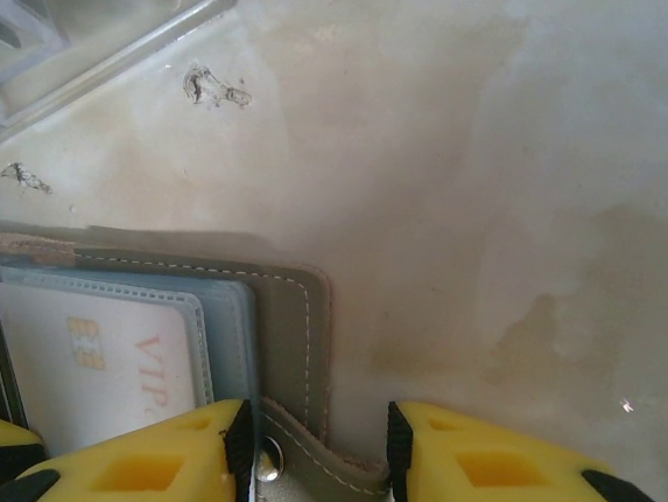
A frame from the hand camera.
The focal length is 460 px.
> So how far away from us is the spot at pixel <127, 340> in this picture? In cm, please. Say it as you would aloud.
Nine centimetres
> i need the depth for the spot at pixel <44, 302>
In cm, please. Say it as you would aloud.
Ten centimetres
> What's the range from the camera to the spot at pixel <197, 106>? In cm, please. Say it as you would aloud.
Nine centimetres
> I want to know how far the flat grey-green stitched card holder at <296, 326> is from the camera. In cm, please. Say it as you would aloud.
Nine centimetres
> Determine the distance from the spot at pixel <162, 349> to the flat grey-green stitched card holder at <296, 326>. In cm, please. Say it as you would aloud.
Three centimetres
> Estimate depth: the spot at pixel <162, 349>. In cm, please. Say it as you would aloud.
Nine centimetres
